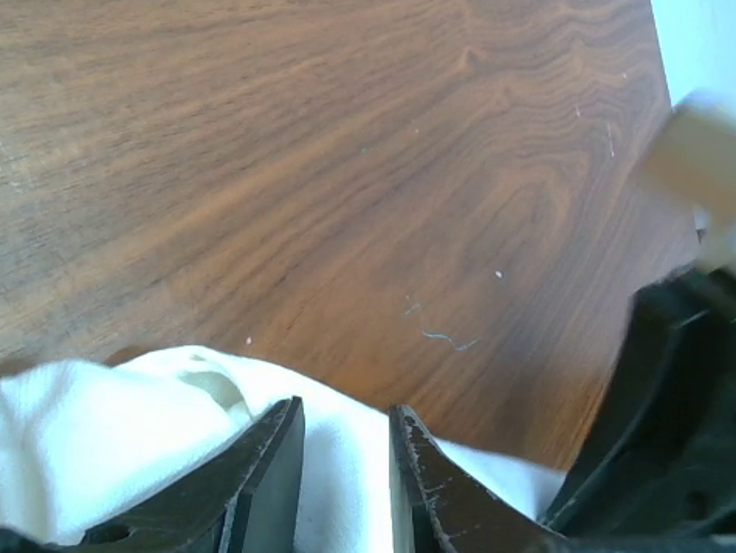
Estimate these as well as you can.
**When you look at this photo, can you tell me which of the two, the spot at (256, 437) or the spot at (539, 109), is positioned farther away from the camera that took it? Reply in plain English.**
Comparing how far the spot at (256, 437) and the spot at (539, 109) are from the camera, the farther is the spot at (539, 109).

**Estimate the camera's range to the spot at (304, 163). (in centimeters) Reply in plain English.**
The camera is separated from the spot at (304, 163) by 18.7 centimeters.

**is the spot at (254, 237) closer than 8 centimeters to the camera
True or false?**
false

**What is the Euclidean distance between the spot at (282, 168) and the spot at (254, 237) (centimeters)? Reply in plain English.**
The vector from the spot at (282, 168) to the spot at (254, 237) has a length of 2.5 centimeters.

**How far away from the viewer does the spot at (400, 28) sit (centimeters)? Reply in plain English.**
The depth of the spot at (400, 28) is 23.8 centimeters.

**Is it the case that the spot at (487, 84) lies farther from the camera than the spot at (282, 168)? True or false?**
true

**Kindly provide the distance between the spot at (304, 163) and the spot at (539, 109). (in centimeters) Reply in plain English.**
The distance separating the spot at (304, 163) and the spot at (539, 109) is roughly 19.5 centimeters.

